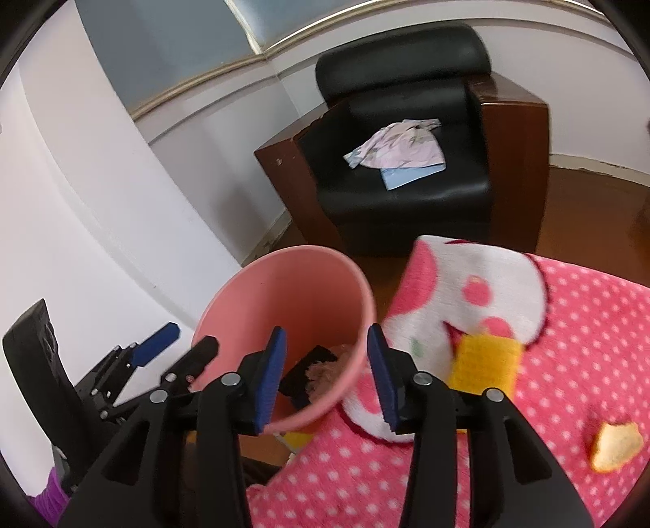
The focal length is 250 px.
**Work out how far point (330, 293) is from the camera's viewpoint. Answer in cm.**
I'd say 31.3 cm.

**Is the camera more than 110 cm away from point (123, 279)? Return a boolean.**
false

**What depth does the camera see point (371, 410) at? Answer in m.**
0.174 m or so.

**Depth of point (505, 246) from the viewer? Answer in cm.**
Roughly 63.7 cm.

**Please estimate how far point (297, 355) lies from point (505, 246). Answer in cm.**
My estimate is 68.9 cm.

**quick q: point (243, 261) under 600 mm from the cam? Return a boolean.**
false

